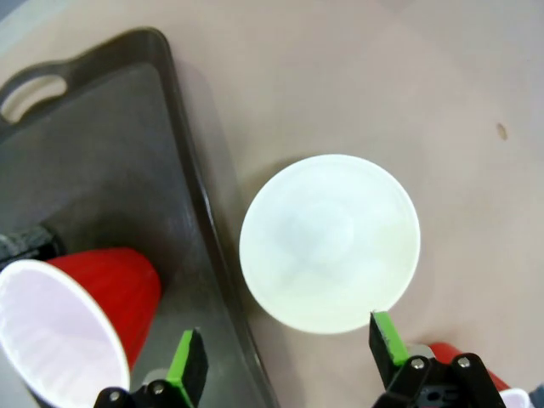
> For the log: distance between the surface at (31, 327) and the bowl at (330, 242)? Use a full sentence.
In the real scene, the surface at (31, 327) and the bowl at (330, 242) are separated by 0.218 m, point to point.
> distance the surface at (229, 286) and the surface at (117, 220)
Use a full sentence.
Measured in 3D, the distance from the surface at (229, 286) to the surface at (117, 220) is 0.100 m.
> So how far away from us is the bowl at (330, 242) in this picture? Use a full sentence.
The photo places the bowl at (330, 242) at a depth of 0.222 m.
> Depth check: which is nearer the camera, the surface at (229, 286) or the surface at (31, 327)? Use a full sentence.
Of the surface at (229, 286) and the surface at (31, 327), the camera is closer to the surface at (31, 327).
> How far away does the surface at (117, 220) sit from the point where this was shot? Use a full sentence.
The camera sees the surface at (117, 220) at a depth of 0.217 m.
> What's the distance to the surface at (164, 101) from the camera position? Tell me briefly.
The surface at (164, 101) is at a depth of 0.208 m.
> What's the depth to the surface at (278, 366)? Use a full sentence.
From the look of it, the surface at (278, 366) is 0.245 m from the camera.
